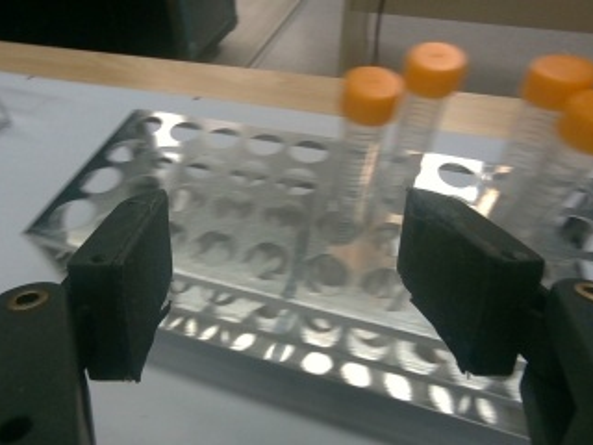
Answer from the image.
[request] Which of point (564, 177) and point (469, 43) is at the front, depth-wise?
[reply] Point (564, 177).
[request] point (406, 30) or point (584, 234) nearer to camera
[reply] Point (584, 234).
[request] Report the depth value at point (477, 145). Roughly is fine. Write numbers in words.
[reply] Three hundred twenty-six millimetres.
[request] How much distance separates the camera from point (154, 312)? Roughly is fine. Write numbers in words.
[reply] Eighty-three millimetres.
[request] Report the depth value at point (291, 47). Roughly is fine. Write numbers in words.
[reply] One thousand nine hundred thirty-five millimetres.
